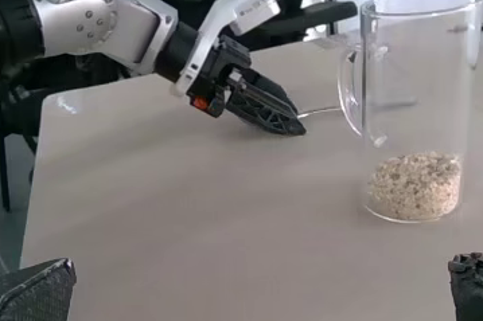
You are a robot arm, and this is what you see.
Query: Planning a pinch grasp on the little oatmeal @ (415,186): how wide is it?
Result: Roughly 0.053 m.
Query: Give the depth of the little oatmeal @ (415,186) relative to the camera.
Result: Roughly 0.307 m.
